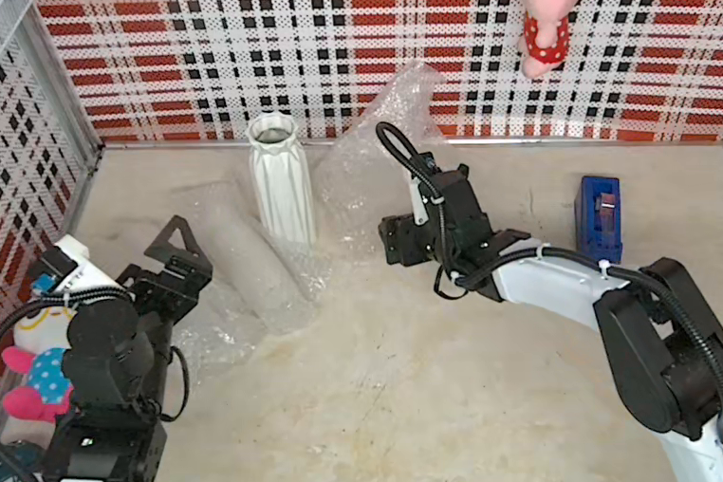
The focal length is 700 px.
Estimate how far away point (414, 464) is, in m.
0.88
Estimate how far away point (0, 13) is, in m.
0.80
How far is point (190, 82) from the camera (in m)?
1.18
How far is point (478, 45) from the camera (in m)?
1.14
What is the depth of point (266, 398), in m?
0.94
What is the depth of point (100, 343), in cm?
56.3
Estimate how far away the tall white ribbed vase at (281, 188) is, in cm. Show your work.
Edges: (270, 109), (292, 266)
Real size ≈ 23.3 cm
Apparent size = √((292 − 270)² + (266 − 109)²) = 159 px
Distance = focal length × real size / apparent size = 700 × 23.3 / 159 = 102.6 cm
